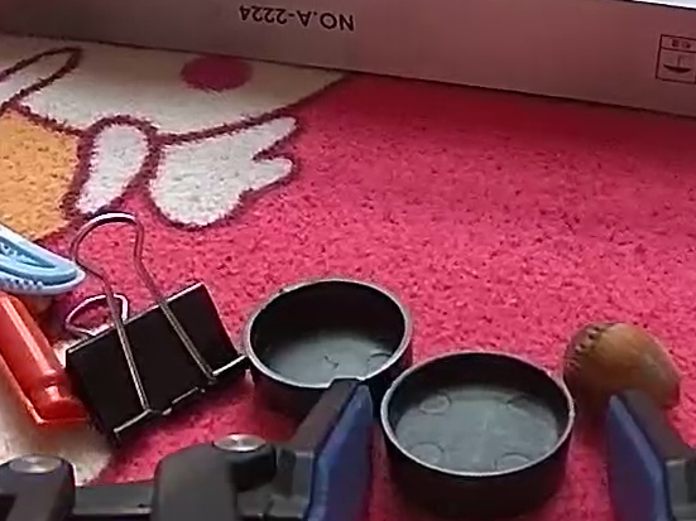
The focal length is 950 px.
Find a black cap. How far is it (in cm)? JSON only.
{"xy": [479, 430], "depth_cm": 16.3}
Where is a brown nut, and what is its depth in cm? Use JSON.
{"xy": [624, 365], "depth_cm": 17.4}
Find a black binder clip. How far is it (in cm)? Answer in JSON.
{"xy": [154, 352], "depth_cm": 17.6}
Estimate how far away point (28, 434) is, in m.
0.166
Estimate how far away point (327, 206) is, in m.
0.237
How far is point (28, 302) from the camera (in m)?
0.191
